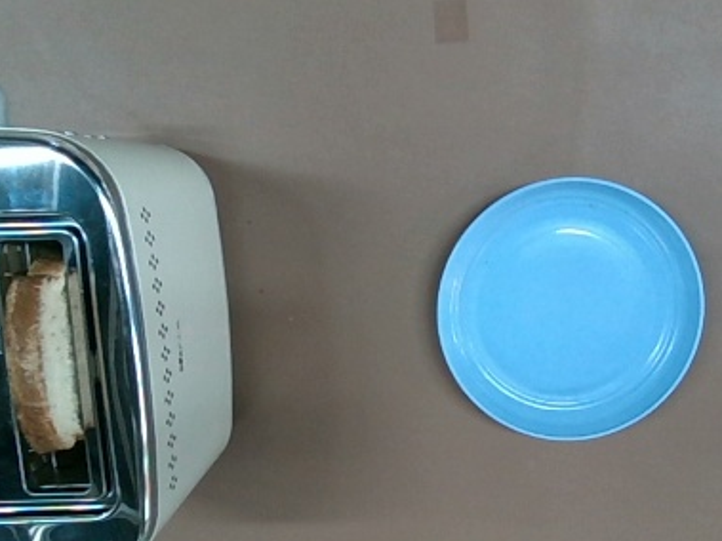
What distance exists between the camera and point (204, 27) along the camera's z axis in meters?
0.557

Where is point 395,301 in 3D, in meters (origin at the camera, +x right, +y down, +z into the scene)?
(0.027, 0.024, 0.567)

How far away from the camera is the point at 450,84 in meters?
0.543

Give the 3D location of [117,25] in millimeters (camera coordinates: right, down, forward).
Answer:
(-174, -176, 563)

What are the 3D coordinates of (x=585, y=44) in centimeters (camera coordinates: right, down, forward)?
(16.4, -16.4, 53.0)

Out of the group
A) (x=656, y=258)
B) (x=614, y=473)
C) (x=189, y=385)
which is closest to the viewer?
(x=189, y=385)

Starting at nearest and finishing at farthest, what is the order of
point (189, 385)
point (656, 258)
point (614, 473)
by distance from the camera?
1. point (189, 385)
2. point (656, 258)
3. point (614, 473)

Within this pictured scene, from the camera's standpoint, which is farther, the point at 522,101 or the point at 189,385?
the point at 522,101

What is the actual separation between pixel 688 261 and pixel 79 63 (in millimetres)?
468

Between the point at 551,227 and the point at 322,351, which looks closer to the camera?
the point at 551,227

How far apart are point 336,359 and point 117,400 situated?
20.2 cm

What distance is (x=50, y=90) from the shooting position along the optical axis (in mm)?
574

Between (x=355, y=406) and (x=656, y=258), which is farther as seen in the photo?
(x=355, y=406)

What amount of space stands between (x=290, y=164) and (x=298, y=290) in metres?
0.094

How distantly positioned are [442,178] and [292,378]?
0.193 metres

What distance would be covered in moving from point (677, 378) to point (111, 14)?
1.616ft

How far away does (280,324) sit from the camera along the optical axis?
578 mm

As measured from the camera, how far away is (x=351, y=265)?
56.7cm

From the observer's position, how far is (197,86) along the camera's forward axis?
1.845 feet

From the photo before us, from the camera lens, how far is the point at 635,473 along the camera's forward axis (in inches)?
22.22

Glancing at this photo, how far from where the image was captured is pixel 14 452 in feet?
1.370

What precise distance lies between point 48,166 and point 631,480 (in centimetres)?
46.6

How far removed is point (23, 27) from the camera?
22.42 inches
